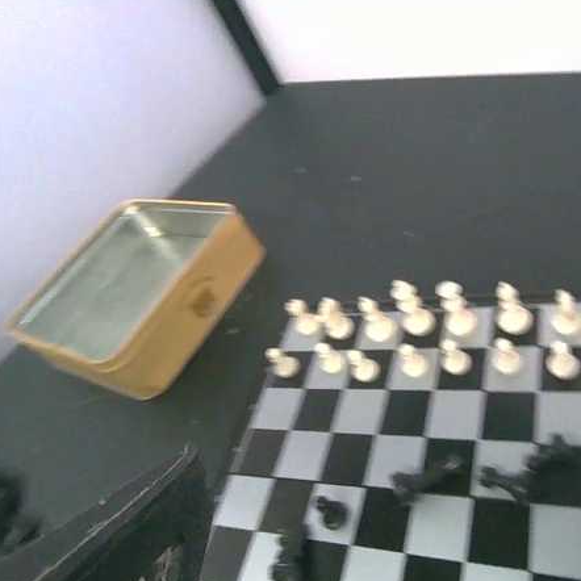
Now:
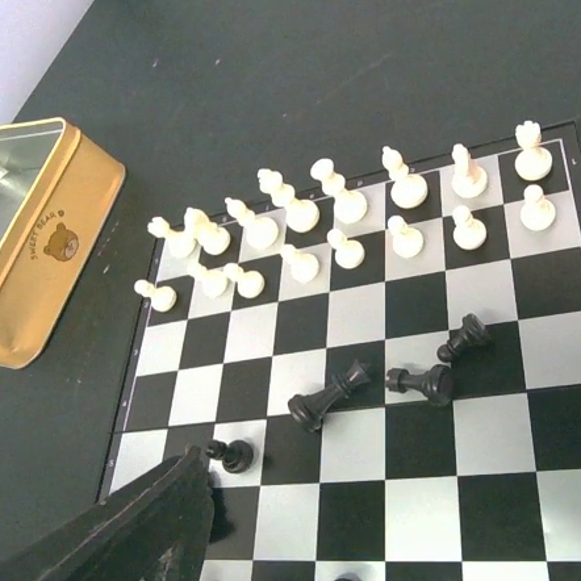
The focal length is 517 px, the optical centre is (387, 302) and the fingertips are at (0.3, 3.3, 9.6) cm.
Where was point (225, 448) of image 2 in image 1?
[328, 505]
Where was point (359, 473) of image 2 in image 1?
[441, 552]
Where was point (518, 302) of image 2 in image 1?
out of view
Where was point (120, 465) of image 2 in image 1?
[226, 502]
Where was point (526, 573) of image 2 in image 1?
out of view
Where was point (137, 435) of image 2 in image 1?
[244, 479]
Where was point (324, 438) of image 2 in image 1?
[414, 514]
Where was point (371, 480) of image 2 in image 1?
[451, 560]
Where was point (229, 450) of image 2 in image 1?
[328, 508]
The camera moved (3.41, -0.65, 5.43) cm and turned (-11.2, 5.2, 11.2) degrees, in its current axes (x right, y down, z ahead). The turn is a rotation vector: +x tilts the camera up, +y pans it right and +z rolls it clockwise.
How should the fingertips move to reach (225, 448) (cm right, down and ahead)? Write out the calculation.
Match in image 1: (328, 505)
Lens distortion: small
Corrected for the turn = (328, 505) rotated by (11.2, -5.2, -11.2) degrees = (314, 409)
Disparity in x = 314 - 225 = 89 px
Pixels from centre = 314 - 387 = -73 px
Depth = (focal length * move right - pixels from centre * move ahead) / disparity = (517 * 3.41 - (-73) * 5.43) / 89 = (1762.97 - (-396.39)) / 89 = 2159.36 / 89 = 24.3 cm
Right of the camera = (x - centre x) * depth / focal length = (225 - 387) * 24.3 / 517 = -7.6 cm
Down from the camera = (y - centre y) * depth / focal length = (448 - 302) * 24.3 / 517 = 6.9 cm
Offset = (right, down, depth) - fingertips = (-7.6, 6.9, 24.3) - (0.3, 3.3, 9.6) = (-7.9, 3.6, 14.7) cm
Is that point where the fingertips would close? no
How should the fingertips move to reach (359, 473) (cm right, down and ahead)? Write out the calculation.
Match in image 1: (441, 552)
Lens distortion: small
Corrected for the turn = (441, 552) rotated by (11.2, -5.2, -11.2) degrees = (426, 426)
Disparity in x = 426 - 359 = 67 px
Pixels from centre = 426 - 387 = 39 px
Depth = (focal length * move right - pixels from centre * move ahead) / disparity = (517 * 3.41 - 39 * 5.43) / 67 = (1762.97 - 211.77) / 67 = 1551.2 / 67 = 23.2 cm
Right of the camera = (x - centre x) * depth / focal length = (359 - 387) * 23.2 / 517 = -1.3 cm
Down from the camera = (y - centre y) * depth / focal length = (473 - 302) * 23.2 / 517 = 7.7 cm
Offset = (right, down, depth) - fingertips = (-1.3, 7.7, 23.2) - (0.3, 3.3, 9.6) = (-1.6, 4.4, 13.6) cm
Is that point where the fingertips would close? no
